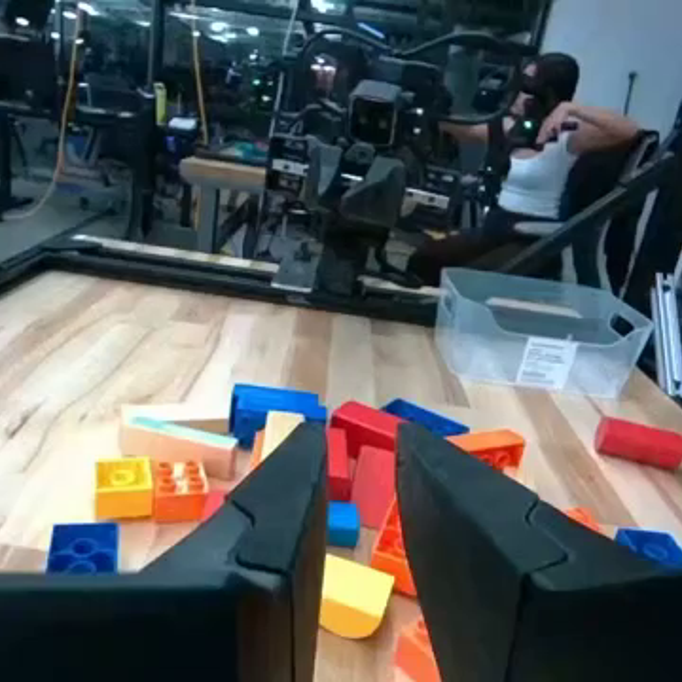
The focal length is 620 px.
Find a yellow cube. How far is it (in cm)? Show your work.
Location: (120, 474)
Edge pixels: (124, 459), (124, 518)
Size in the image = 518 - 459 = 59 px
Physical size: about 3.3 cm
Depth = focal length * physical size / size in the image = 620 * 3.3 / 59 = 34.7 cm
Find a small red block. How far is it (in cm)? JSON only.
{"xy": [643, 444], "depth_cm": 44.8}
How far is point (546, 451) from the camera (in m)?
0.443
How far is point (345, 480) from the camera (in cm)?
35.5
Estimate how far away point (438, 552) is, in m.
0.081
